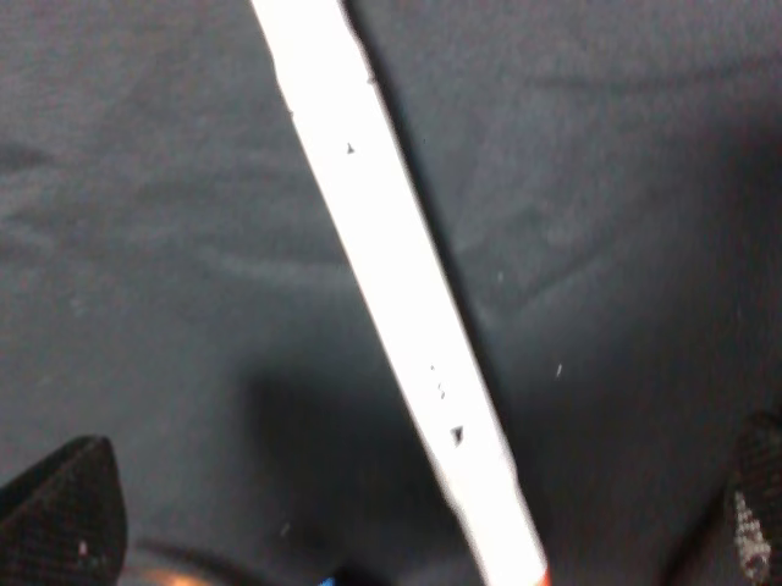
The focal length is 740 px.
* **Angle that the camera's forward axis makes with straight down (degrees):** 15
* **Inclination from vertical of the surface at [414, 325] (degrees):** 68
